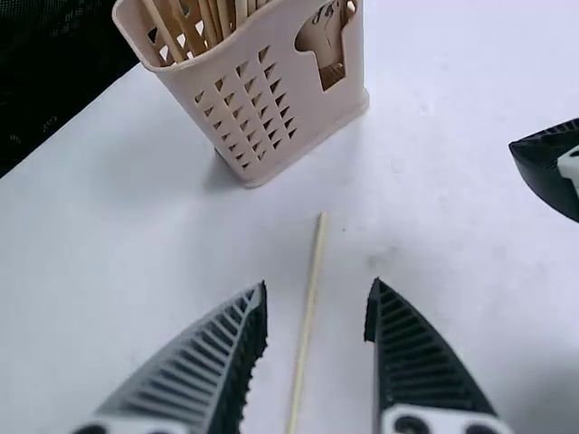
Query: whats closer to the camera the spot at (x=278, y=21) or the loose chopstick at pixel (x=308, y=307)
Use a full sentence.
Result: Between the spot at (x=278, y=21) and the loose chopstick at pixel (x=308, y=307), the lens is nearest to the spot at (x=278, y=21).
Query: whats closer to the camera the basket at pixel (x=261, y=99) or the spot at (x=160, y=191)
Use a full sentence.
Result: Between the basket at pixel (x=261, y=99) and the spot at (x=160, y=191), the lens is nearest to the basket at pixel (x=261, y=99).
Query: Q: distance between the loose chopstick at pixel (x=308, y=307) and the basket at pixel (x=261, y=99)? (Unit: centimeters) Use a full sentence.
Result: Between the loose chopstick at pixel (x=308, y=307) and the basket at pixel (x=261, y=99), the distance is 16.1 centimeters.
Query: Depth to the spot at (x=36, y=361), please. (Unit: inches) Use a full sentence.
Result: From the lens, the spot at (x=36, y=361) is about 14.2 inches away.
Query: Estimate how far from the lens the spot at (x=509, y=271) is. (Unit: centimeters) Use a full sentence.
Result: The distance from the camera to the spot at (x=509, y=271) is 29.9 centimeters.
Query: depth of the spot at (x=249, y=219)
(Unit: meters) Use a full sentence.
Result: Seen from the camera, the spot at (x=249, y=219) lies at a depth of 0.360 meters.
